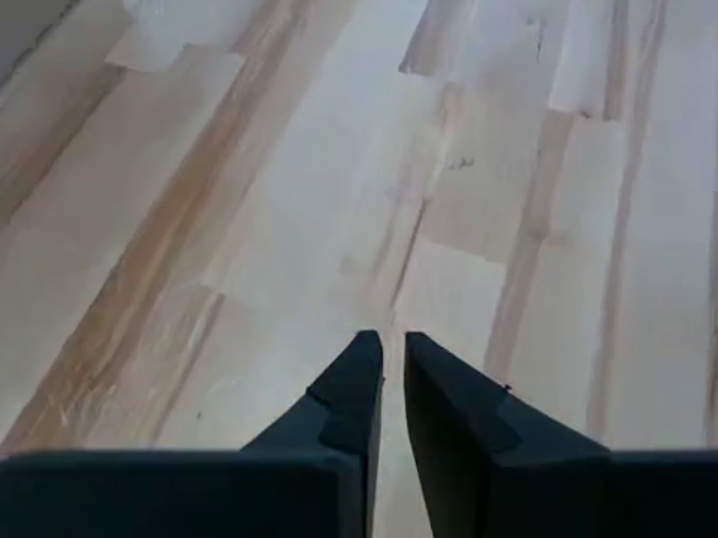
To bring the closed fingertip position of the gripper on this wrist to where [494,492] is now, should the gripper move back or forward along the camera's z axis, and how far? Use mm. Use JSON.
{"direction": "back", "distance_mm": 55}

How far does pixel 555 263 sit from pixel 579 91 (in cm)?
11.5

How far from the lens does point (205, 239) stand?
23.8cm

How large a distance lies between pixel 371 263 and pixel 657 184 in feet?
0.497

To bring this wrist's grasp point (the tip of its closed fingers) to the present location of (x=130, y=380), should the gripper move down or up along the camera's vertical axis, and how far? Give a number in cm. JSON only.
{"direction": "down", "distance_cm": 2.8}

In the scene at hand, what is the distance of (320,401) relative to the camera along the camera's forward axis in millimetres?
71

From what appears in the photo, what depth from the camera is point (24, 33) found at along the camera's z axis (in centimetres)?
30.0

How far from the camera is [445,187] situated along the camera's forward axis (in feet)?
0.818

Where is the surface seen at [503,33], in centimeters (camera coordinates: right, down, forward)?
(8.9, -14.6, 30.1)

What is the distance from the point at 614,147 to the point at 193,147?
0.227m

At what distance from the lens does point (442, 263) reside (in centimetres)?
22.9

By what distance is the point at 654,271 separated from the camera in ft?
0.736

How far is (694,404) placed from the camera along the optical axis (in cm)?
19.7

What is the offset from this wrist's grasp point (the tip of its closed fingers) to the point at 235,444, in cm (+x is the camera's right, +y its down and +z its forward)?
(-5.8, 5.1, 8.4)

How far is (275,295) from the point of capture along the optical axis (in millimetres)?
224

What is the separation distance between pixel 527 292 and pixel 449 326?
0.132ft

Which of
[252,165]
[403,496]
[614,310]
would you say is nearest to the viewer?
[403,496]

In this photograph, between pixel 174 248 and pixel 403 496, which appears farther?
pixel 174 248

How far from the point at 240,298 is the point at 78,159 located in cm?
13.0

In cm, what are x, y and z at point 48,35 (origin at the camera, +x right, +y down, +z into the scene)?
(-20.3, -15.3, 31.1)

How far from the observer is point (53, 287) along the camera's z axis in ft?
0.745

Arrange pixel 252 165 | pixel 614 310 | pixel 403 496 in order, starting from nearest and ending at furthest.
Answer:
pixel 403 496, pixel 614 310, pixel 252 165

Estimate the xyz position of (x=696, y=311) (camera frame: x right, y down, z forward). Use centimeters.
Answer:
(14.9, 1.9, 21.5)

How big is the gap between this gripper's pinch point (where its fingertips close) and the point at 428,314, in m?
0.111

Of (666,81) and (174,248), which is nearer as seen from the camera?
(174,248)

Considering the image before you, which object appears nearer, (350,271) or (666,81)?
(350,271)

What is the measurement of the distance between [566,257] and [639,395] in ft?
0.220
